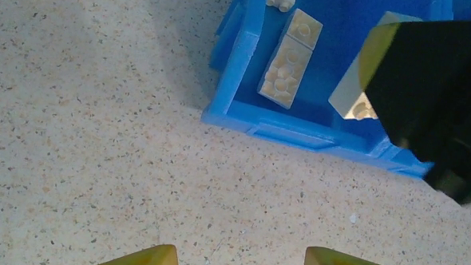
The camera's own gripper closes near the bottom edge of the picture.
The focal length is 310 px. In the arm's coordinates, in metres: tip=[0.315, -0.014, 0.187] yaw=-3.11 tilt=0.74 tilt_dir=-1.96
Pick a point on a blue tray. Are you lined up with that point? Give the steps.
Blue tray: pixel (269, 127)
Spot straight below the gripper: (166, 227)
Offset right in the image ≈ 0.070 m
Offset up in the image ≈ 0.079 m
Image right, in the arm's axes = (cos(yaw), sin(yaw)) = (cos(-3.11), sin(-3.11)) = (-1.000, -0.032)
Image up, in the arm's axes = (-sin(yaw), cos(yaw)) = (0.032, -1.000)
Move = offset right × image right + offset up × image up = 0.070 × (-1.000, -0.032) + 0.079 × (0.032, -1.000) = (-0.067, -0.081) m
Target = tip + move = (0.315, -0.014) + (-0.067, -0.081) = (0.248, -0.095) m
Length of the move = √((-0.067)² + (-0.081)²) = 0.105 m
Lined up (within 0.02 m)? 0.105 ≥ 0.02, so no
